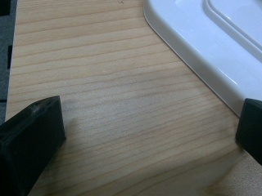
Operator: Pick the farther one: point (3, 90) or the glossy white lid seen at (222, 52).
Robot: The more distant is point (3, 90).
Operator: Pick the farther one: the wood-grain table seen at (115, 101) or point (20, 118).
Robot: The more distant is the wood-grain table seen at (115, 101).
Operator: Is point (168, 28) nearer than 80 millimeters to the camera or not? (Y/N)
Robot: N
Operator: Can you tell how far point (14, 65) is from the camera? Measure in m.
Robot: Approximately 0.12 meters.
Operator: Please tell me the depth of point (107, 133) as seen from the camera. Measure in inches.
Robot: I'd say 4 inches.
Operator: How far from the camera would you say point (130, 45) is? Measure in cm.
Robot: Somewhere near 13 centimeters.
